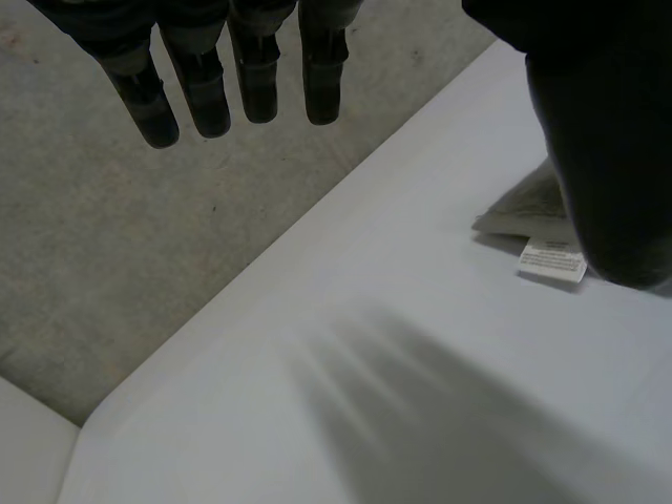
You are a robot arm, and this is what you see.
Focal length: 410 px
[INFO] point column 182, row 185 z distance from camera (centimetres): 59
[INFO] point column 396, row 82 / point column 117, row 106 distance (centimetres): 43
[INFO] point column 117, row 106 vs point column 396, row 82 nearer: point column 117, row 106
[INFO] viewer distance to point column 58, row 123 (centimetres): 52
